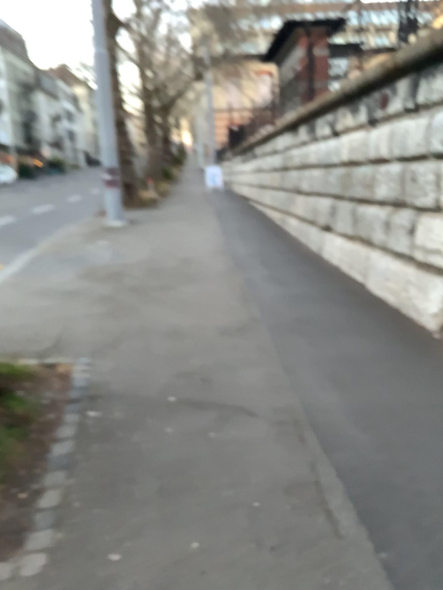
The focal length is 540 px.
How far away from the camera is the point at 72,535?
2275 millimetres

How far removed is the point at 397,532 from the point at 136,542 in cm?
103

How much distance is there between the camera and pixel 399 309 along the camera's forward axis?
4817 millimetres

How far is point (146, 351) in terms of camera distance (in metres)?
4.17

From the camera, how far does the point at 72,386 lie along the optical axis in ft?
11.9

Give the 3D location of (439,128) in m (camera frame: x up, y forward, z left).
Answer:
(1.35, 4.34, -1.77)

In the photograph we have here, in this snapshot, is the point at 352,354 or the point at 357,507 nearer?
the point at 357,507

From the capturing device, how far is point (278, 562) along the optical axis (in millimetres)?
2029

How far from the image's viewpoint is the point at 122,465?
8.92 feet

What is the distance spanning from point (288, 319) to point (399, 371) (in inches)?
52.9

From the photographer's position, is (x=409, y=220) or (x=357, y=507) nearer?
(x=357, y=507)

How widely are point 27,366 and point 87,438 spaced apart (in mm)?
1207

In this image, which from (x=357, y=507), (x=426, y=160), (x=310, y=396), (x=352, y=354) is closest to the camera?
(x=357, y=507)

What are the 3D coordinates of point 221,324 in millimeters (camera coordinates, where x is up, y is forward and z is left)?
(-256, 4673, 2)

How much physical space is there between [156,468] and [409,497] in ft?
3.86

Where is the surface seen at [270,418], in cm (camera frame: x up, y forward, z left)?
(-70, 306, -28)

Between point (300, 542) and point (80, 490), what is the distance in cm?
108

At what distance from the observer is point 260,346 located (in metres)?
4.14

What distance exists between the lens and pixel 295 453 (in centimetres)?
270

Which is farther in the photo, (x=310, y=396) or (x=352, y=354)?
(x=352, y=354)

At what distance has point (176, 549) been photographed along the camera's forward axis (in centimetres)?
213

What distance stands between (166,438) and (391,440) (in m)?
1.18

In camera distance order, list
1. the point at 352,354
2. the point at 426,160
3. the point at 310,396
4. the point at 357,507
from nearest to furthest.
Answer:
1. the point at 357,507
2. the point at 310,396
3. the point at 352,354
4. the point at 426,160
